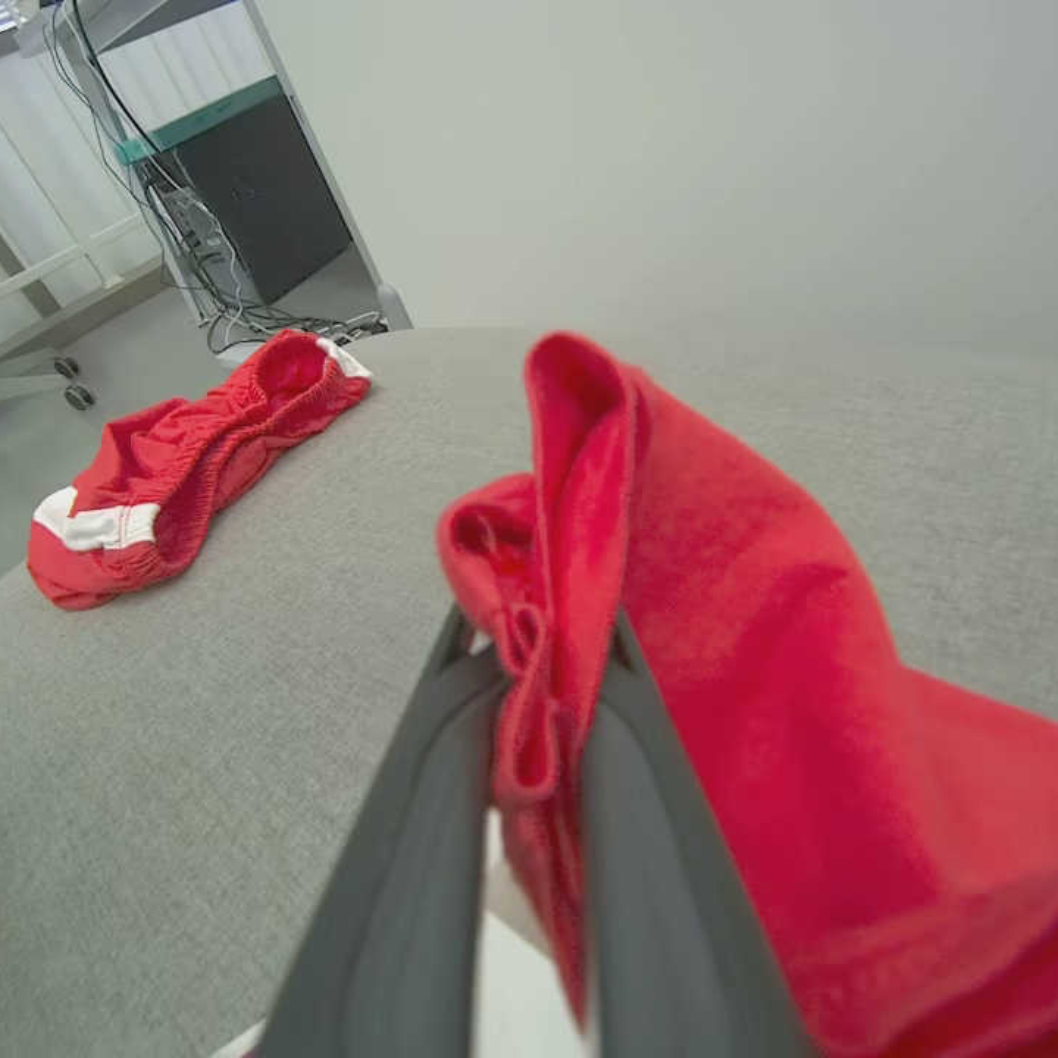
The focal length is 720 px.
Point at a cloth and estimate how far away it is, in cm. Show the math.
Position in the image: (185, 453)
Edge pixels: (45, 594), (312, 336)
Size in pixels = √((312 − 45)² + (594 − 336)²) = 371 px
True size ≈ 20.8 cm
Distance from the camera = focal length × true size / size in pixels = 720 × 20.8 / 371 = 40.4 cm
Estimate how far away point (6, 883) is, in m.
0.243
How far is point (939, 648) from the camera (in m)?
0.188
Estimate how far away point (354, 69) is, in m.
0.809
